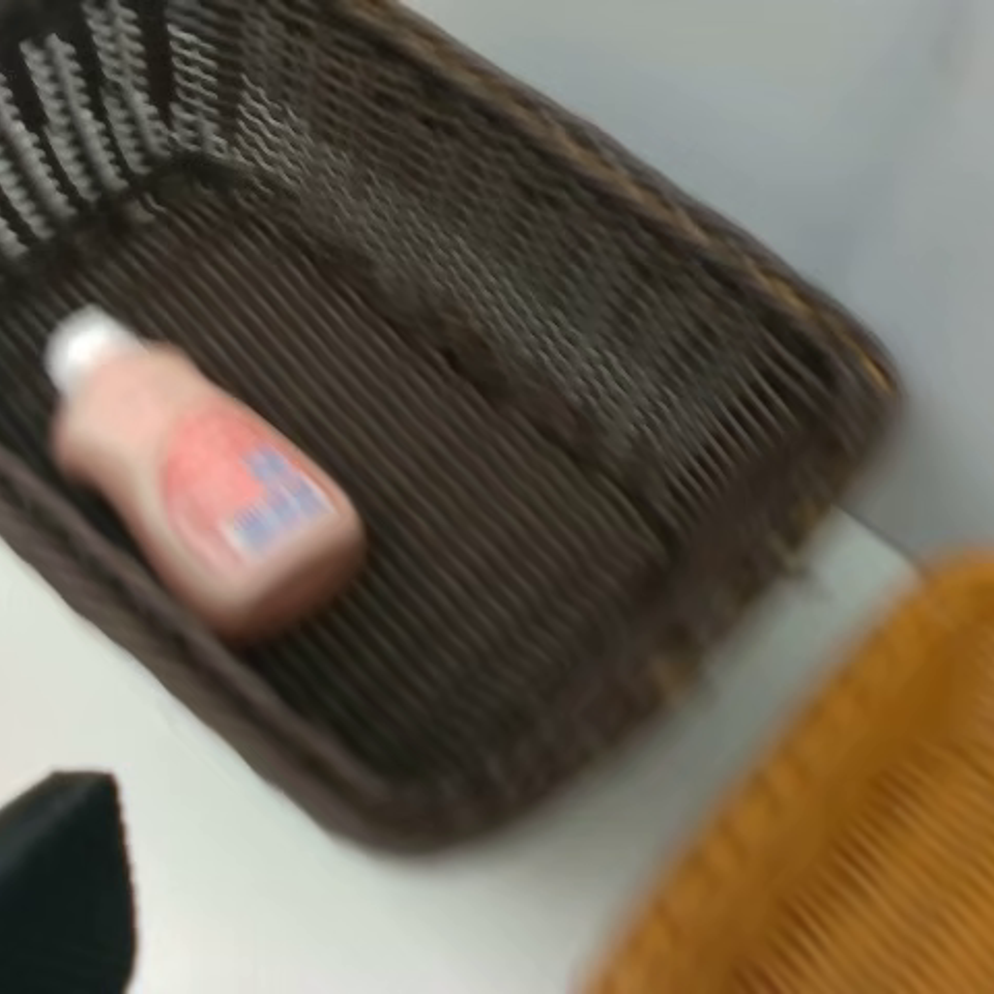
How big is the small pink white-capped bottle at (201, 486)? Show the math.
True size: about 12.5 cm
Edge pixels: (51, 343), (323, 603)
Size in pixels = sqrt((323 - 51)^2 + (603 - 343)^2) = 376 px
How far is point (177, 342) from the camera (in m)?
0.434
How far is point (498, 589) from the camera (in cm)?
40.8
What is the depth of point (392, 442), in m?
0.431
